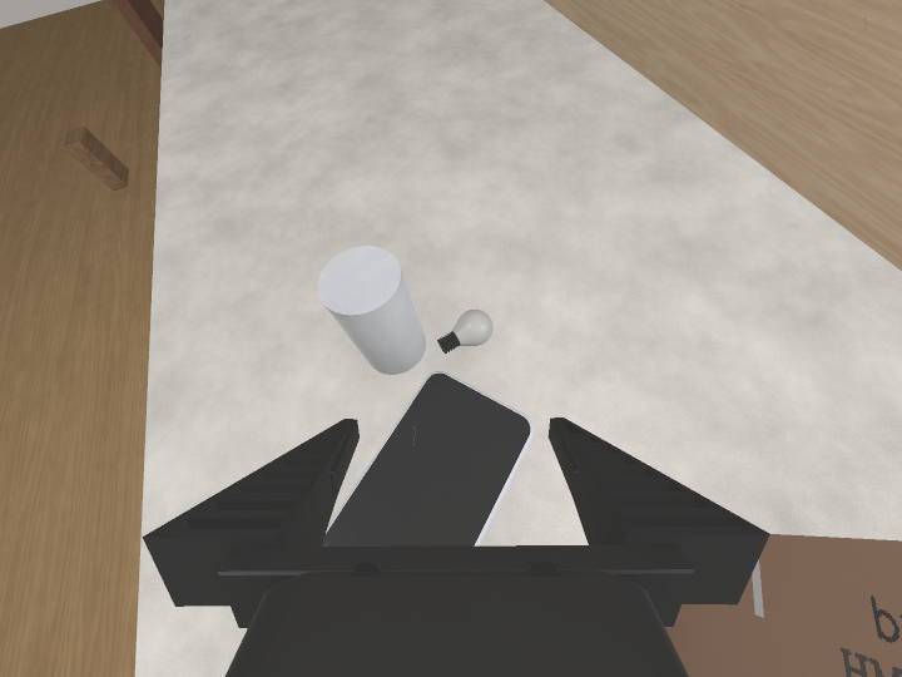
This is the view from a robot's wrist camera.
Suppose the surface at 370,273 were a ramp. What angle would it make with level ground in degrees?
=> 0 degrees
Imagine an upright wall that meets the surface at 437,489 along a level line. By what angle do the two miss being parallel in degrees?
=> 90 degrees
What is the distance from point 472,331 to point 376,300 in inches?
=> 3.0 inches
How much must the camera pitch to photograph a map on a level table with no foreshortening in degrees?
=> 28 degrees
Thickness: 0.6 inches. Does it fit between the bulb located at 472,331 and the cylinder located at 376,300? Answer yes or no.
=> No
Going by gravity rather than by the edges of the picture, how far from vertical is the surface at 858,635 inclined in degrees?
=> 0 degrees
